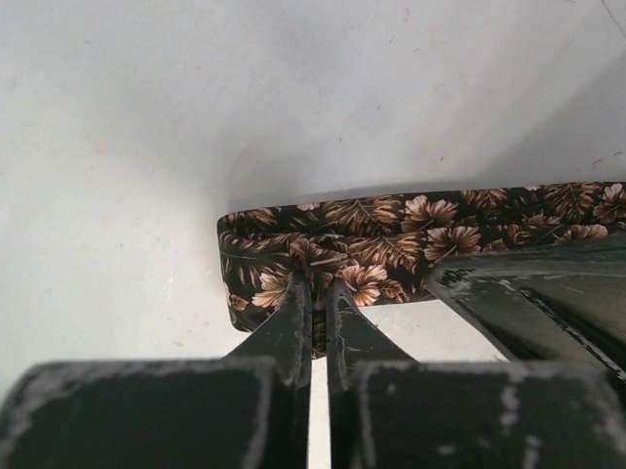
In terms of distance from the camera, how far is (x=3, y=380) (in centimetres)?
17.0

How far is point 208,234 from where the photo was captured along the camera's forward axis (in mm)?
164

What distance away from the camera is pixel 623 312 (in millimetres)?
128

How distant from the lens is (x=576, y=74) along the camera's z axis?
0.17 metres

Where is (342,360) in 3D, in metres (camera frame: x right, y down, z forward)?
(0.006, 0.023, 0.077)

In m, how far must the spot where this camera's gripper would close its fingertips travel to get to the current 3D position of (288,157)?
0.05

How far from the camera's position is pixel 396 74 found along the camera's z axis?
0.15 metres

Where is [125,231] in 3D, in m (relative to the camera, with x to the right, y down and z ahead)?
(-0.069, -0.001, 0.157)

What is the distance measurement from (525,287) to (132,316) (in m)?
0.15

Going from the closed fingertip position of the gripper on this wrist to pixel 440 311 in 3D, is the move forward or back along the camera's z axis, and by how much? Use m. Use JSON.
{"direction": "forward", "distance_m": 0.055}

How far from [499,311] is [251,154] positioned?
0.11 m

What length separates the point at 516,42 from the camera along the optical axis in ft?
0.52

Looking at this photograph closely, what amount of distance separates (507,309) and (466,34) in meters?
0.10

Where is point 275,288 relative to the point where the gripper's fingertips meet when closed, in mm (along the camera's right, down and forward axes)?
(-17, 2, 6)

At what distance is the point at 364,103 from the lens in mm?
156

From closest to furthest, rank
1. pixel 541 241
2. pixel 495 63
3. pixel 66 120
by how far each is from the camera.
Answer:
pixel 66 120 < pixel 495 63 < pixel 541 241

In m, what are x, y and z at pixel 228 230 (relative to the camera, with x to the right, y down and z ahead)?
(-0.032, -0.002, 0.160)

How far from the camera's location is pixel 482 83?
163 millimetres

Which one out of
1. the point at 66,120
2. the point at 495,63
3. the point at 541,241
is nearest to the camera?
the point at 66,120

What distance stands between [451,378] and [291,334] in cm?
6.1

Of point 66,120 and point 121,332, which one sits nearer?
point 66,120

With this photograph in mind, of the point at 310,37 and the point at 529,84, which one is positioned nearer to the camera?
the point at 310,37

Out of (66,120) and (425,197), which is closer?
(66,120)

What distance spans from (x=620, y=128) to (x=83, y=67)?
0.22 metres

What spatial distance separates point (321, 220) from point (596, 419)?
0.14 metres

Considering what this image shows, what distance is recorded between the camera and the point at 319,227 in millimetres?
167

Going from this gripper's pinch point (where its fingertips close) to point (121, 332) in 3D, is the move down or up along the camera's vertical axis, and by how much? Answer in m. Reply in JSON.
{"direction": "down", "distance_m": 0.022}
